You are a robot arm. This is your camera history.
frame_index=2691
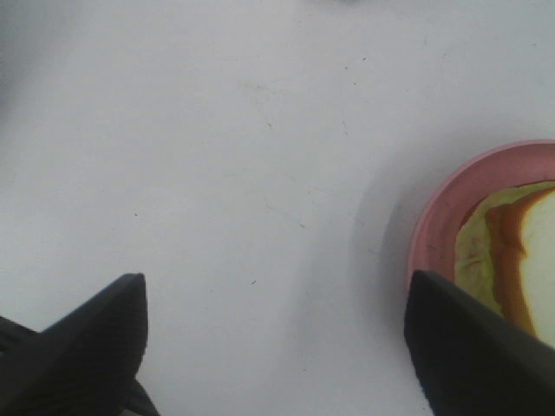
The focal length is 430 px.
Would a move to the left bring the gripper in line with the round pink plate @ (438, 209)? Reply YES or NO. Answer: NO
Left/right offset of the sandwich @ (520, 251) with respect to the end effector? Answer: right by 15.4 centimeters
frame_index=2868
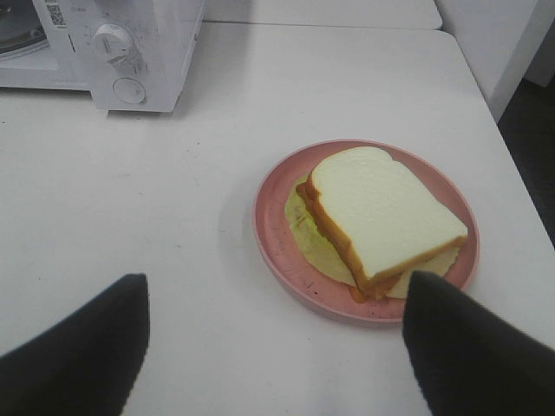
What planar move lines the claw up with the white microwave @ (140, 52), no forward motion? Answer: left by 13.6 centimeters, then up by 4.5 centimeters
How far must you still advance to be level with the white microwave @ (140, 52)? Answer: 37.9 centimeters
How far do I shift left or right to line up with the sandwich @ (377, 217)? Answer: right by 9.2 centimeters
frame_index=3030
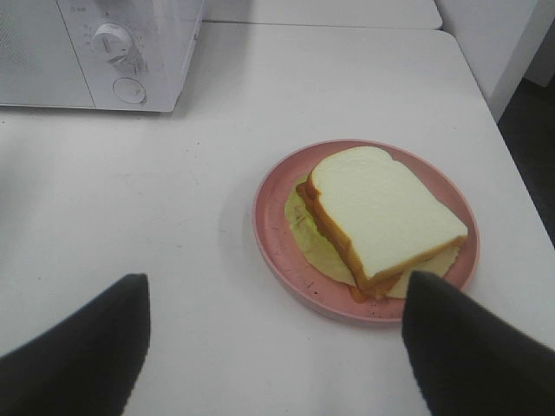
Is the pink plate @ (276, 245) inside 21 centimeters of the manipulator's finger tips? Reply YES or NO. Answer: NO
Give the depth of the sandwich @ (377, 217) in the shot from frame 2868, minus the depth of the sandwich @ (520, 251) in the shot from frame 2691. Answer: 10.6 centimeters
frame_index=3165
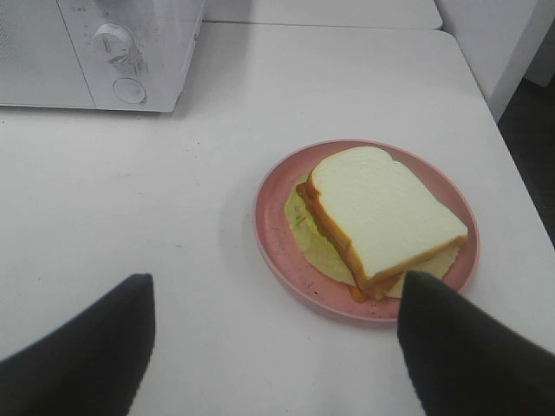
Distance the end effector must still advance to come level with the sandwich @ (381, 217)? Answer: 24.1 centimeters
